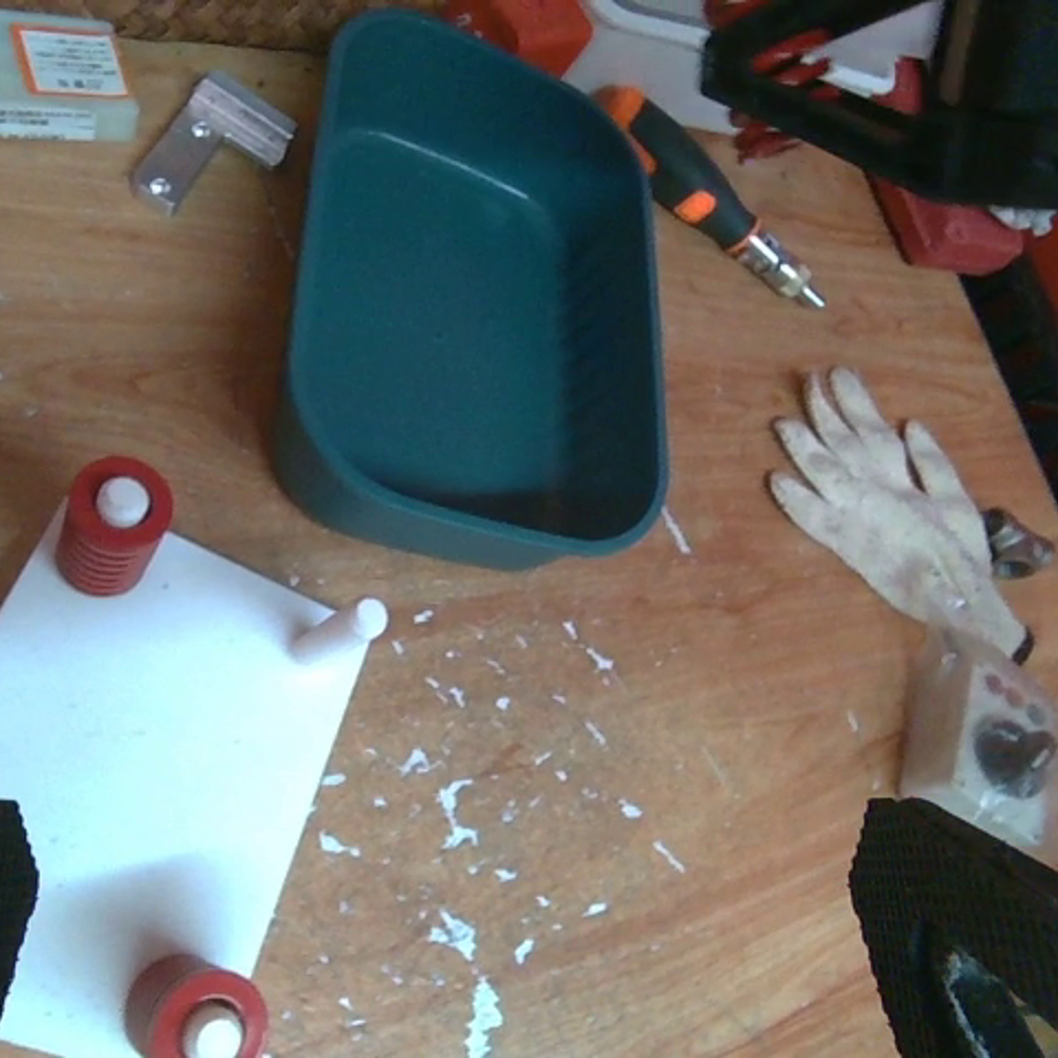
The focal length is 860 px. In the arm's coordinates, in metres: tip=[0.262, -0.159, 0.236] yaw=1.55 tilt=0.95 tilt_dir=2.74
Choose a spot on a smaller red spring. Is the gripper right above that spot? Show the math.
Smaller red spring: at (102, 560)
Going straight down, the gripper lands at: (141, 889)
Gap right in the picture ≈ -0.029 m
Gap up in the picture ≈ 0.090 m
Picture right, in the arm's axes = (cos(yaw), sin(yaw)) = (cos(1.55), sin(1.55)) = (0.021, 1.000)
Picture up, in the arm's axes = (-sin(yaw), cos(yaw)) = (-1.000, 0.021)
Move = gap right · picture right + gap up · picture up = -0.029 · (0.021, 1.000) + 0.090 · (-1.000, 0.021) = (-0.091, -0.027) m
Target = tip + move = (0.262, -0.159) + (-0.091, -0.027) = (0.171, -0.186) m
Length of the move = √((-0.091)² + (-0.027)²) = 0.095 m
Lined up (within 0.02 m)? 0.095 ≥ 0.02, so no
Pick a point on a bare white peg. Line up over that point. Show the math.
Bare white peg: at (358, 622)
Going straight down, the gripper lands at: (141, 889)
Gap right in the picture ≈ 0.046 m
Gap up in the picture ≈ 0.076 m
Picture right, in the arm's axes = (cos(yaw), sin(yaw)) = (cos(1.55), sin(1.55)) = (0.021, 1.000)
Picture up, in the arm's axes = (-sin(yaw), cos(yaw)) = (-1.000, 0.021)
Move = gap right · picture right + gap up · picture up = 0.046 · (0.021, 1.000) + 0.076 · (-1.000, 0.021) = (-0.075, 0.048) m
Target = tip + move = (0.262, -0.159) + (-0.075, 0.048) = (0.187, -0.111) m
Length of the move = √((-0.075)² + 0.048²) = 0.089 m
Lined up to begin with (within 0.02 m)? 0.089 ≥ 0.02, so no
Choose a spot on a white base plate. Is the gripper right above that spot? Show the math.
White base plate: at (157, 732)
Going straight down, the gripper lands at: (141, 889)
Gap right in the picture ≈ -0.001 m
Gap up in the picture ≈ 0.049 m
Picture right, in the arm's axes = (cos(yaw), sin(yaw)) = (cos(1.55), sin(1.55)) = (0.021, 1.000)
Picture up, in the arm's axes = (-sin(yaw), cos(yaw)) = (-1.000, 0.021)
Move = gap right · picture right + gap up · picture up = -0.001 · (0.021, 1.000) + 0.049 · (-1.000, 0.021) = (-0.049, 0.000) m
Target = tip + move = (0.262, -0.159) + (-0.049, 0.000) = (0.213, -0.159) m
Length of the move = √((-0.049)² + 0.000²) = 0.049 m
Lined up (within 0.02 m)? 0.049 ≥ 0.02, so no
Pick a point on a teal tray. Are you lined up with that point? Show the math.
Teal tray: at (470, 417)
Going straight down, the gripper lands at: (141, 889)
Gap right in the picture ≈ 0.123 m
Gap up in the picture ≈ 0.205 m
Picture right, in the arm's axes = (cos(yaw), sin(yaw)) = (cos(1.55), sin(1.55)) = (0.021, 1.000)
Picture up, in the arm's axes = (-sin(yaw), cos(yaw)) = (-1.000, 0.021)
Move = gap right · picture right + gap up · picture up = 0.123 · (0.021, 1.000) + 0.205 · (-1.000, 0.021) = (-0.202, 0.127) m
Target = tip + move = (0.262, -0.159) + (-0.202, 0.127) = (0.060, -0.032) m
Length of the move = √((-0.202)² + 0.127²) = 0.239 m
Lined up (within 0.02 m)? 0.239 ≥ 0.02, so no
